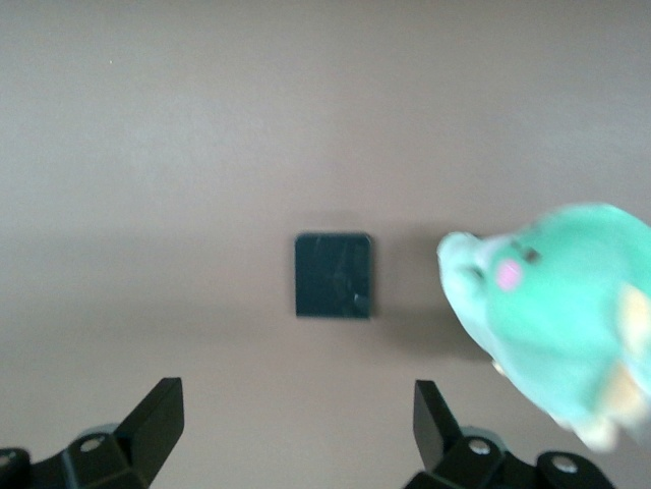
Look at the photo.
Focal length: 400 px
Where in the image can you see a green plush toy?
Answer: (549, 316)
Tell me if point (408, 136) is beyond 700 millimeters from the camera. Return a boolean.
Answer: False
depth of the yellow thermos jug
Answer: Not found
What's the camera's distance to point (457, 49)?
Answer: Around 340 millimeters
